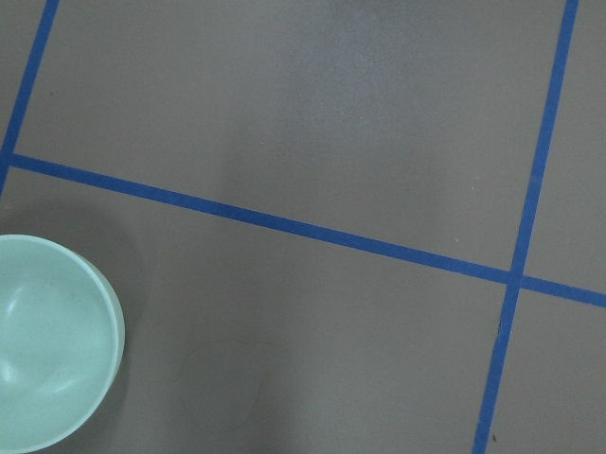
What is the distance between the camera and point [112, 96]? (Unit: mm) No need to be exact. Just the number.
338

Is the separation between point [66, 119] and the camera under 200 mm? (yes/no)
No

From the camera, how far is point [321, 424]? (Unit: mm) No need to be exact. Just the number.
324

Would point [590, 261] be more than 200 mm from the camera in this shot? (yes/no)
Yes

Need depth of point [489, 162] from the camera. (Unit: mm) No need to be exact. Just the number.
337

Camera-to-point [534, 110] range? (Unit: mm) No need to be exact. Just the number.
339

